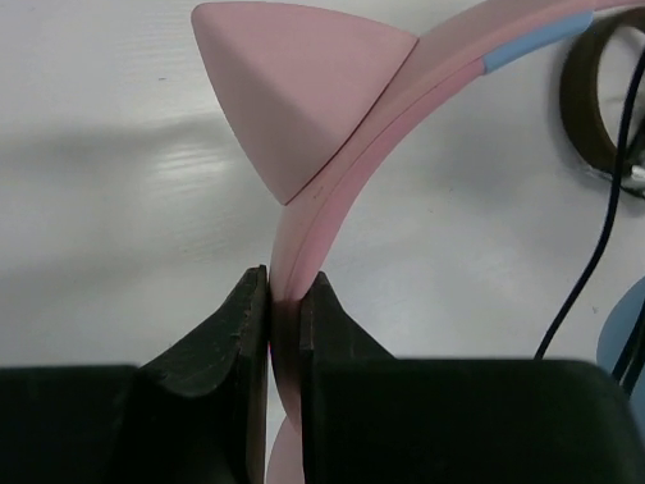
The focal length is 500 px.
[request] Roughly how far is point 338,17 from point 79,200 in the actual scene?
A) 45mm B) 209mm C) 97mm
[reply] B) 209mm
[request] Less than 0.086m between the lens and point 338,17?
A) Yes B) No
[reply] B) No
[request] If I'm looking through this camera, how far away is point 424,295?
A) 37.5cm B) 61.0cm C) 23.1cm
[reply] A) 37.5cm
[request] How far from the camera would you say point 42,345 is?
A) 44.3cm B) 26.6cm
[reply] B) 26.6cm
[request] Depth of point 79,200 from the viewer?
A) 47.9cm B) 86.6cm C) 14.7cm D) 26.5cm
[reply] D) 26.5cm
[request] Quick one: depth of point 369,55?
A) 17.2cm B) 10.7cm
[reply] B) 10.7cm
